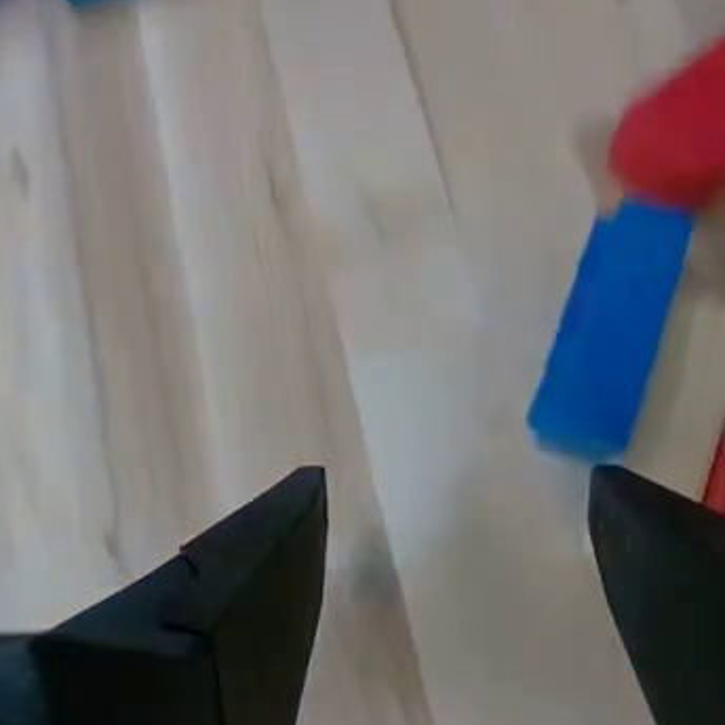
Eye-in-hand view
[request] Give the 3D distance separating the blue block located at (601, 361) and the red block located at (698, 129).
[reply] My estimate is 71 mm.
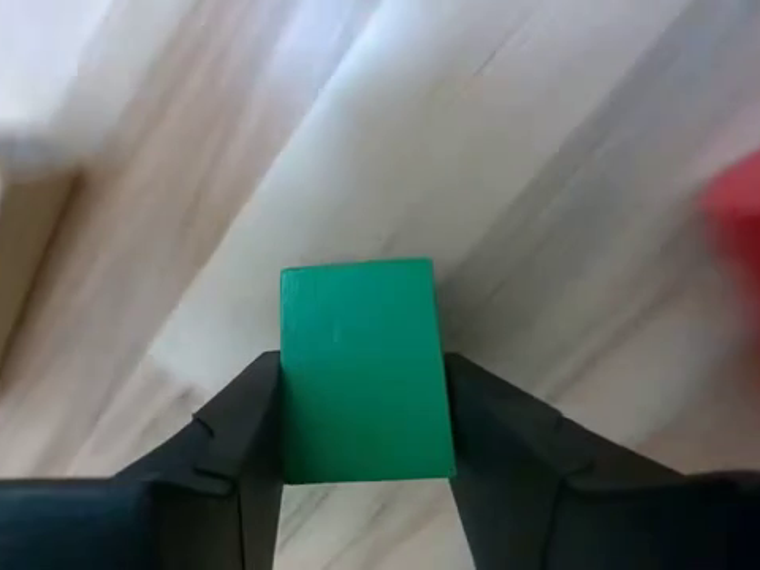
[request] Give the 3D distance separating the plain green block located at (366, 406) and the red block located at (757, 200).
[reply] My estimate is 75 mm.
